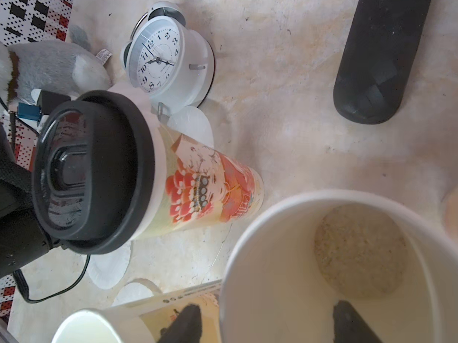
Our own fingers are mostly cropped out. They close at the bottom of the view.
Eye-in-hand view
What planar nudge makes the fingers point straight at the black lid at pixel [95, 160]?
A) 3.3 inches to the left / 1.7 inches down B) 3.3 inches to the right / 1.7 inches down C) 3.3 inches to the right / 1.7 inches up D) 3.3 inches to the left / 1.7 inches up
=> D)
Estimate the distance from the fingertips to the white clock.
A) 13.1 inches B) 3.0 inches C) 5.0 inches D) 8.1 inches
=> A)
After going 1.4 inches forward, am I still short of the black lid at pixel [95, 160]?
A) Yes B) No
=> A)
